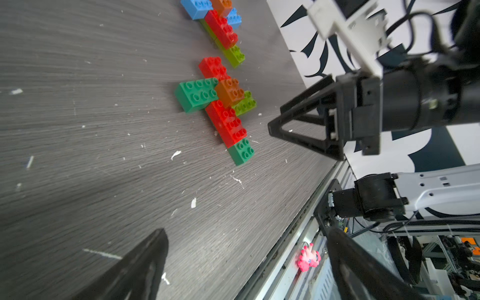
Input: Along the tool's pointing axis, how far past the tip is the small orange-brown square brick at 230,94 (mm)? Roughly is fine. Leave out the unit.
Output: 187
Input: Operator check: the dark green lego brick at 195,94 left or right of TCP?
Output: left
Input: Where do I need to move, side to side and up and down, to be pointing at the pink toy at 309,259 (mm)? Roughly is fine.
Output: 114 right / 216 down
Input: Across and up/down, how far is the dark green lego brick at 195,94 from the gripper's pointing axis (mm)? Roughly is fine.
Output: 66 left / 42 up
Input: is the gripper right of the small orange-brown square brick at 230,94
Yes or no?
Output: yes
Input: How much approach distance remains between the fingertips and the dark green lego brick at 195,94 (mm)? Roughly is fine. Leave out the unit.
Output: 169
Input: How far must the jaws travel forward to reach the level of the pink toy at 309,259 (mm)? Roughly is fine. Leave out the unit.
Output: 115
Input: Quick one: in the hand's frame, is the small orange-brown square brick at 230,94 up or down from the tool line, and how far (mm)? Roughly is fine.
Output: 38 up
